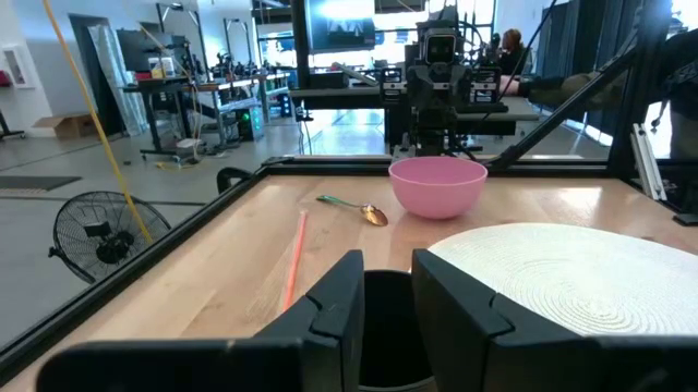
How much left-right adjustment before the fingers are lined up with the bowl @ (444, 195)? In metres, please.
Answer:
right by 0.12
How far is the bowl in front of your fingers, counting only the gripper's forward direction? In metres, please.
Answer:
0.38
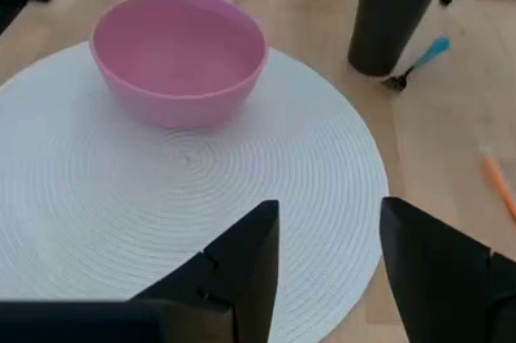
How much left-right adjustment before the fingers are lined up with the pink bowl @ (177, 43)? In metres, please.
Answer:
left by 0.12
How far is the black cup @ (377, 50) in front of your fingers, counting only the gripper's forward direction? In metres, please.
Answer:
0.38
